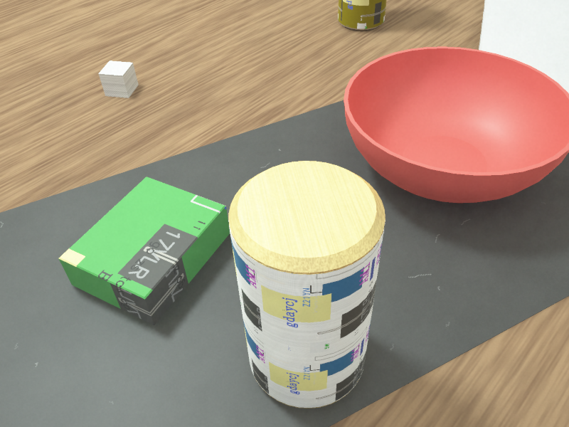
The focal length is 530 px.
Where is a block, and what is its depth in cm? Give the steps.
Position in the image: (119, 79)
Edge pixels: (99, 77), (137, 80)
Apparent span = sqrt((137 - 99)^2 + (80 - 77)^2) = 38 px
Real span: about 3.5 cm
Distance from the camera = focal length * real span / apparent span = 530 * 3.5 / 38 = 48.8 cm
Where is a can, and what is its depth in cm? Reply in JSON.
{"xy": [306, 277], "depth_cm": 20.4}
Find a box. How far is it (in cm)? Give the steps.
Position in the image: (147, 248)
Edge pixels: (101, 298), (188, 192)
Apparent span = sqrt((188 - 101)^2 + (298 - 192)^2) = 137 px
Real span: about 9.0 cm
Distance from the camera = focal length * real span / apparent span = 530 * 9.0 / 137 = 34.8 cm
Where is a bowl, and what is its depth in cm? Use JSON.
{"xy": [457, 122], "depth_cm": 45.2}
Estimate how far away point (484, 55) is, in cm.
43.5
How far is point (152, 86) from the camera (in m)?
0.526
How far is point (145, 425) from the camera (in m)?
0.282
